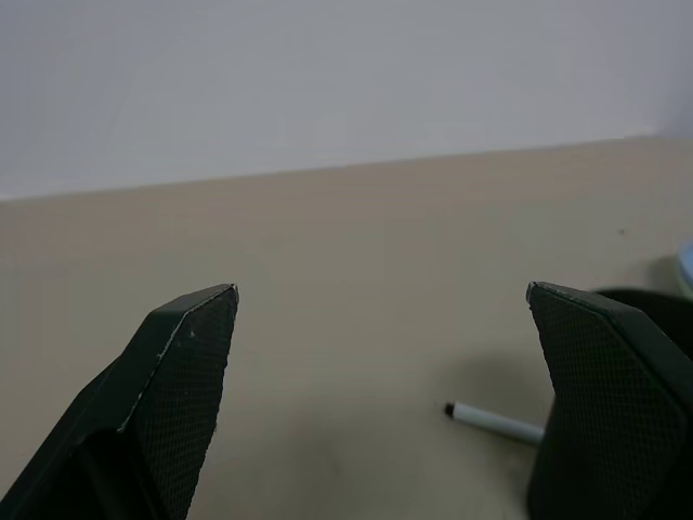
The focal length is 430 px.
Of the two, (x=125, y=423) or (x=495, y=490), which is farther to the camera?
(x=495, y=490)

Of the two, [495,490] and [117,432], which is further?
[495,490]

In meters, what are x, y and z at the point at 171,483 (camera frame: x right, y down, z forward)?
(-0.028, 0.035, 0.066)

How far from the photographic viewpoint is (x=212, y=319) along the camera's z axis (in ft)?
0.280

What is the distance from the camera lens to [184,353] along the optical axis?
0.071 metres

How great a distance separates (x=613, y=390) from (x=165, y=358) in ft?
0.239

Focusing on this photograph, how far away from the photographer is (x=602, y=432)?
0.073 meters

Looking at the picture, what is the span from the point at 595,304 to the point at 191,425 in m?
0.075

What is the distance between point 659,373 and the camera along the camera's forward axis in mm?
62

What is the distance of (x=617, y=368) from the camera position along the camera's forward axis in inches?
2.72

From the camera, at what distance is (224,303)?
9.4 centimetres

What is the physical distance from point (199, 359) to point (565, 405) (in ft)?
0.239

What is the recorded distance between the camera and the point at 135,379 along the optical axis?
6.1 cm

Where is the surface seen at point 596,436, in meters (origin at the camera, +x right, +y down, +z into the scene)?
(0.044, 0.031, 0.075)

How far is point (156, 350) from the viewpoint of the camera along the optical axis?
65mm

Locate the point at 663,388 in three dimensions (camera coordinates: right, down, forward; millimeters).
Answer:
(45, 18, 60)

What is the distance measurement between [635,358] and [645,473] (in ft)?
0.056

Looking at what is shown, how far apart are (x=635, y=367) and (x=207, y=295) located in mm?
78

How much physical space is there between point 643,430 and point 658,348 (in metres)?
0.013

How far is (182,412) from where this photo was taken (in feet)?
0.227
